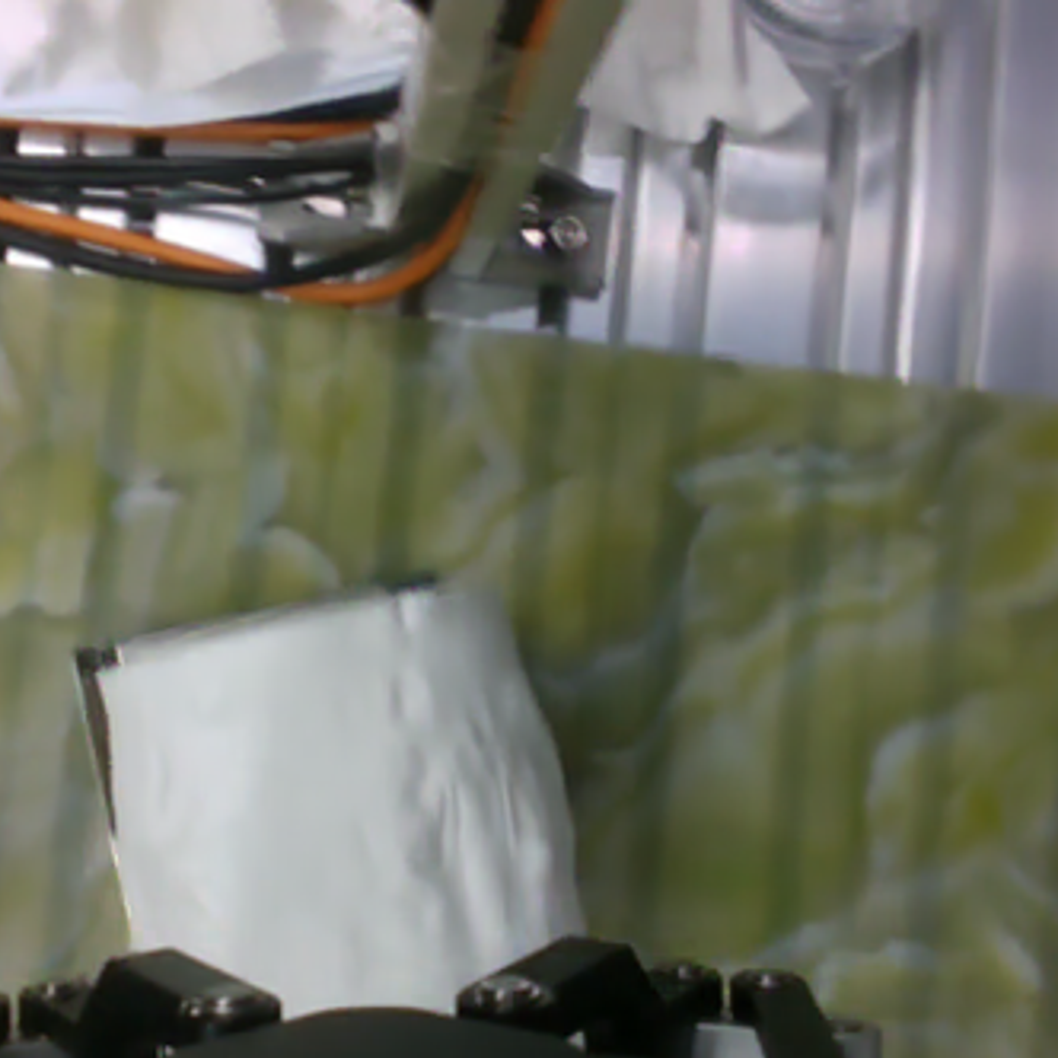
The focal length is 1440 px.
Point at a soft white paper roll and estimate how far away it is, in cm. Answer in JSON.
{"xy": [320, 795], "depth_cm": 28.6}
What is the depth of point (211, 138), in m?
0.406
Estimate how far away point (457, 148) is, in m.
0.295
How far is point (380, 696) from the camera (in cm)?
29.1
